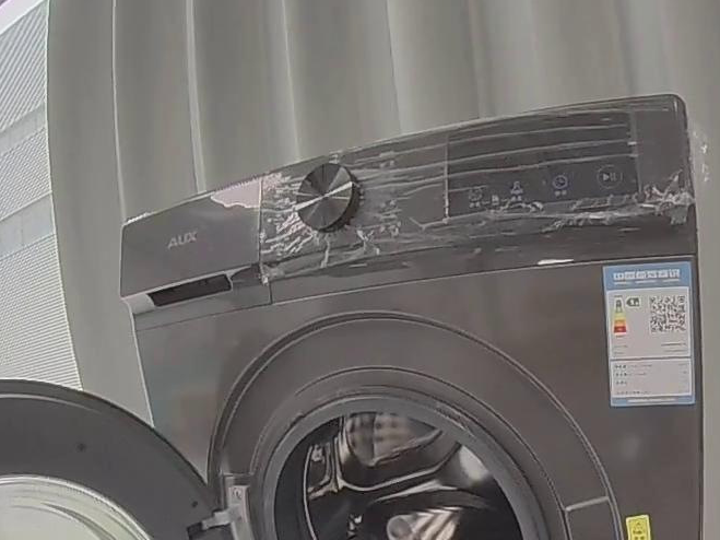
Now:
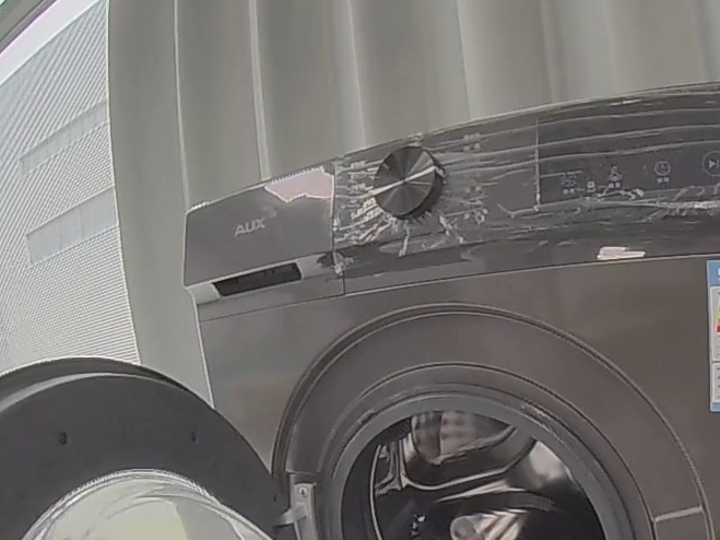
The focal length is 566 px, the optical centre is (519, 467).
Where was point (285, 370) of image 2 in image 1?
[218, 377]
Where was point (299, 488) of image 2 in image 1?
[235, 489]
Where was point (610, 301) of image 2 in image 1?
[516, 306]
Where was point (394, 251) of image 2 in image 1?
[317, 263]
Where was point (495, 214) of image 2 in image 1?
[408, 227]
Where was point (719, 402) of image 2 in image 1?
[618, 398]
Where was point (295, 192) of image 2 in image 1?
[231, 202]
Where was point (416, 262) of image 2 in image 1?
[338, 272]
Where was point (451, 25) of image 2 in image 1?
[383, 38]
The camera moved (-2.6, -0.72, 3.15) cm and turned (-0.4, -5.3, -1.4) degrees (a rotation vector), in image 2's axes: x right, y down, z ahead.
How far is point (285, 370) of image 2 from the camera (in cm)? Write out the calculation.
Match in image 1: (218, 377)
Lens distortion: too large to triangulate
Depth ≈ 52.6 cm
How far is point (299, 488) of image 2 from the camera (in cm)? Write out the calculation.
Match in image 1: (235, 489)
Lens distortion: too large to triangulate
Depth ≈ 57.1 cm
